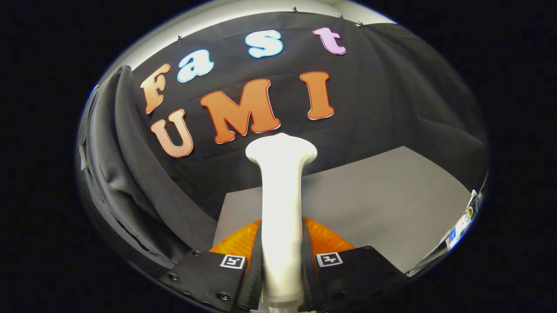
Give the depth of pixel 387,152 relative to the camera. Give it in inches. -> 13.7 in or so.
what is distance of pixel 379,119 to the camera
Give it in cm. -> The depth is 77.1 cm.
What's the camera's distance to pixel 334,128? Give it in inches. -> It's roughly 31.3 in from the lens.
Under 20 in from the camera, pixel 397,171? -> yes
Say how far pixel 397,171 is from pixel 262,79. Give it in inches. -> Best guess: 28.6 in.
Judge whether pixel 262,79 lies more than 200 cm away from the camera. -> no
